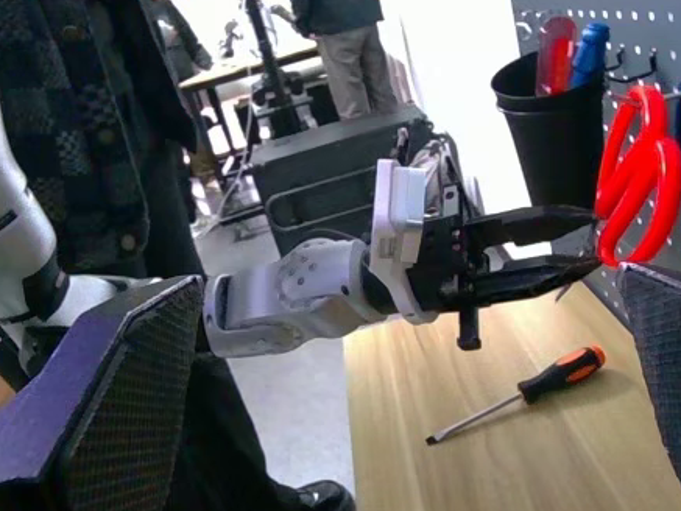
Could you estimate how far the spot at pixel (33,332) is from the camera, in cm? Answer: 41.6
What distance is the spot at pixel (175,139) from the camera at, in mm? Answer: 887
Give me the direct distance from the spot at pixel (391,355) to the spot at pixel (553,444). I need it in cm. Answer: 22.8
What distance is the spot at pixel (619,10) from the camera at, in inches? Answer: 18.1
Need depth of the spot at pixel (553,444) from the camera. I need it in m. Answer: 0.491
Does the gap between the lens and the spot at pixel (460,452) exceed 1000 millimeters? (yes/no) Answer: No.
